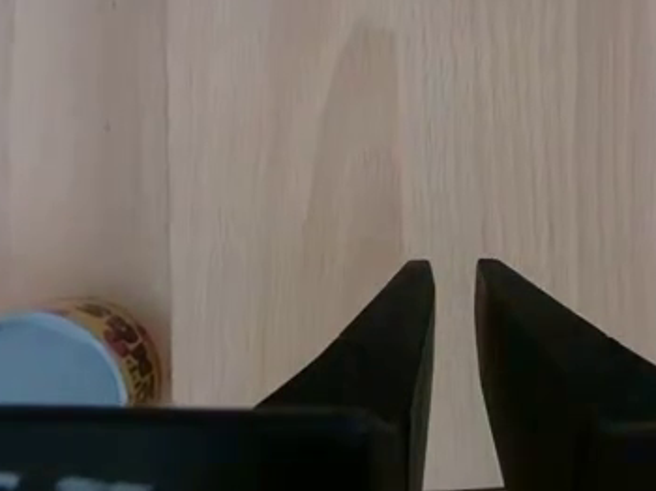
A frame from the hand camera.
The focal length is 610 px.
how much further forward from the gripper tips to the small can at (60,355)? 7.0 centimetres
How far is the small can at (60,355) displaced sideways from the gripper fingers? Left 12.0 centimetres
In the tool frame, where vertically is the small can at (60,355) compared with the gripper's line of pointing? Down 6.7 centimetres
